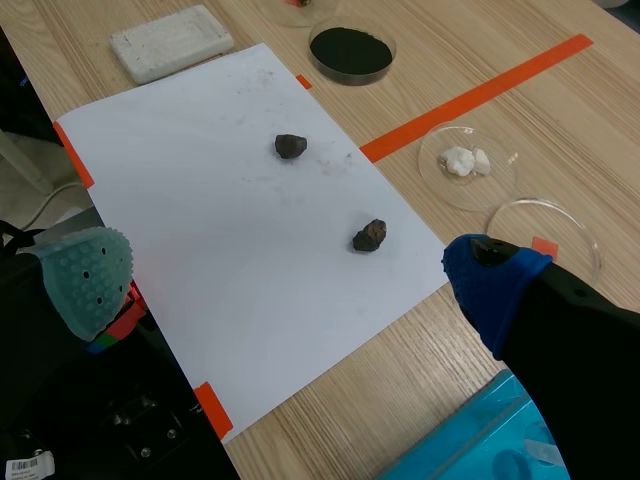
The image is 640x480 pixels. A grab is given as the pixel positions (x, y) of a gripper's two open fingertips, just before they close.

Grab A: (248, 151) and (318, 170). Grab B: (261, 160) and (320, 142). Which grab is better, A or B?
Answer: B

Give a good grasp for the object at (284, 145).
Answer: [[287, 132], [292, 170]]

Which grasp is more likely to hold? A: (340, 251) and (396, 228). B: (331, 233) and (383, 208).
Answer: A

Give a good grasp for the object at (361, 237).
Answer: [[355, 222], [386, 259]]

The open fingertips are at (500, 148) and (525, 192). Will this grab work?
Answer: No

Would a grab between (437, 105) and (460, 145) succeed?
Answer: No

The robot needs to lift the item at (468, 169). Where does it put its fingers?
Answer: [[453, 142], [475, 187]]

